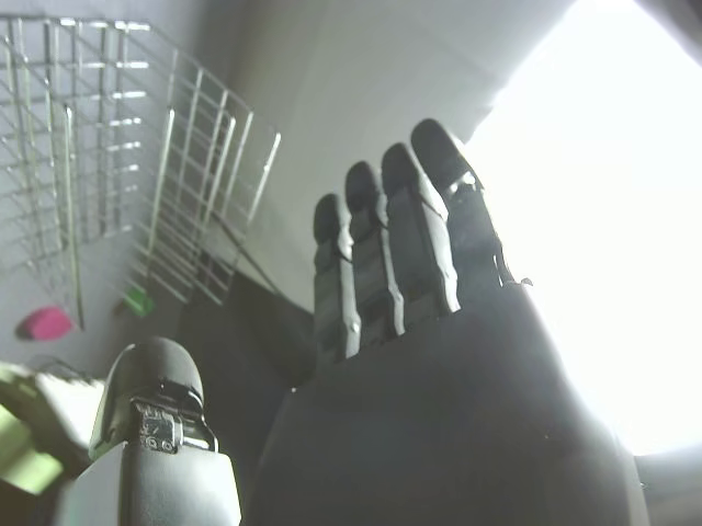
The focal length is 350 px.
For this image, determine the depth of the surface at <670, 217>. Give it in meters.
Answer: 0.342 m
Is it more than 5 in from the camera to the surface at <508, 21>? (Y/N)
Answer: Y
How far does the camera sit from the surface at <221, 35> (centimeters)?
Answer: 33.7 cm
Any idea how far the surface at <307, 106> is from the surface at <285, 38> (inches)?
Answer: 2.6 in
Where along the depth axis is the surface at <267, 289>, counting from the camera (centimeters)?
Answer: 54.5 cm
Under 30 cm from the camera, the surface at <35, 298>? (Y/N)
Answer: N
